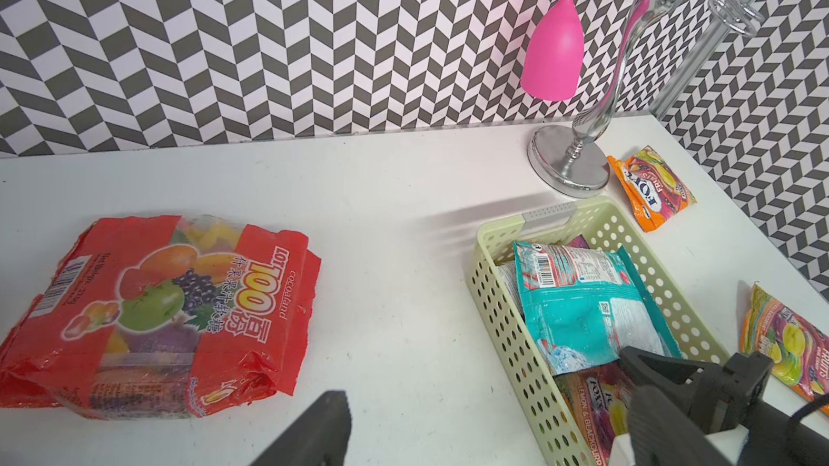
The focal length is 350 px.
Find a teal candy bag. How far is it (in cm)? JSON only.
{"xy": [582, 312], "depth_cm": 36.7}
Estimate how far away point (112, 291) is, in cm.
27.0
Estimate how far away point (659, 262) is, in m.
0.421
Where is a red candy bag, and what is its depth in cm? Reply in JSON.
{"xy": [155, 312], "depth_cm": 26.5}
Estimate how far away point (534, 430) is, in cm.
33.5
